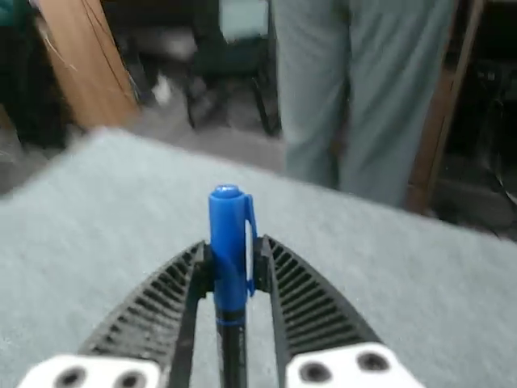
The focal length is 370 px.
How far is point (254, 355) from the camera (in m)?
0.359
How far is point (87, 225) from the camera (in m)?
0.506
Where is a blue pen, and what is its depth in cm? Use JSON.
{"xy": [230, 206], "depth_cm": 12.3}
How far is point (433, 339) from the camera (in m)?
0.353
